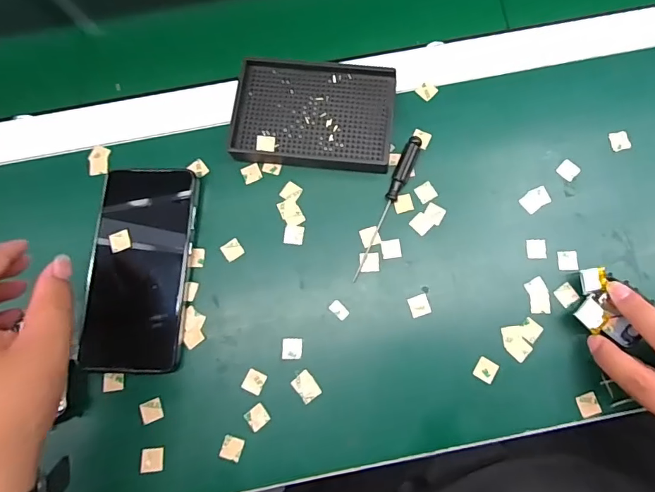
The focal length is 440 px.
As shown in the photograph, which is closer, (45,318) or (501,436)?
(45,318)

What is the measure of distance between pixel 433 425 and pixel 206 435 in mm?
175

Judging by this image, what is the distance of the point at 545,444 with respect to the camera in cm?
37.5

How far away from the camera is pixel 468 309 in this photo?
0.350 meters

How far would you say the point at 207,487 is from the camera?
1.188 feet

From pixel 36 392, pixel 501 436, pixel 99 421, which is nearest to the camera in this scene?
pixel 36 392

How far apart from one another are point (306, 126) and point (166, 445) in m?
0.277

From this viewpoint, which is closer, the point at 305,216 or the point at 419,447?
the point at 419,447

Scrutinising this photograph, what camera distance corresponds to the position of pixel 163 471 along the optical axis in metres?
0.371

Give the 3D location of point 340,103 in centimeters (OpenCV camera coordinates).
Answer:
(1.3, -12.7, 37.8)

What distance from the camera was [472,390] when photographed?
1.116 ft

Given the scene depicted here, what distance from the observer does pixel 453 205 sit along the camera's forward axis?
364 mm

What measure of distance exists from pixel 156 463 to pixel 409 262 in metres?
0.247

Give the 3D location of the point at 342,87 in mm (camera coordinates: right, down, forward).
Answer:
(15, -142, 380)

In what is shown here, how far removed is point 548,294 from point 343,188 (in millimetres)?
192

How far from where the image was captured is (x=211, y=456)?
1.197ft

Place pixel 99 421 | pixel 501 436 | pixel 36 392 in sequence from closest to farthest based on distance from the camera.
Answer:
pixel 36 392, pixel 501 436, pixel 99 421

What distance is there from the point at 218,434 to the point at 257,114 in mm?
260

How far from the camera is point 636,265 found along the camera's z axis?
13.16 inches

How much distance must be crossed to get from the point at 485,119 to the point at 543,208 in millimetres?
94

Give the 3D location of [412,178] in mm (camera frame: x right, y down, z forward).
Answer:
(76, -60, 372)

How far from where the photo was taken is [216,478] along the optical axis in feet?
1.183

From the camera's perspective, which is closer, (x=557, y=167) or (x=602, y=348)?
(x=602, y=348)
